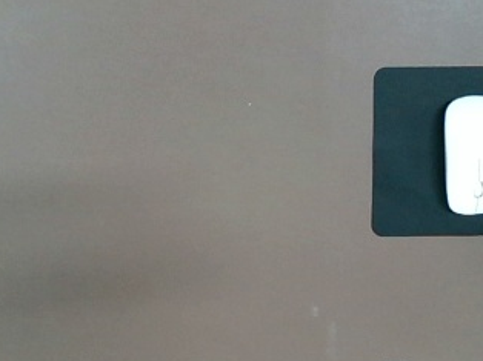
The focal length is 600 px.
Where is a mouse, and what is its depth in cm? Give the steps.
Position in the image: (477, 132)
Opposite edges: (476, 96), (476, 214)
Size in pixels = 214 - 96 = 118 px
Physical size ≈ 11.2 cm
Distance = focal length · physical size / size in pixels = 600 · 11.2 / 118 = 56.9 cm
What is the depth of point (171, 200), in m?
0.58
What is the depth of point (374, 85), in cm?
55.9
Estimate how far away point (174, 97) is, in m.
0.56
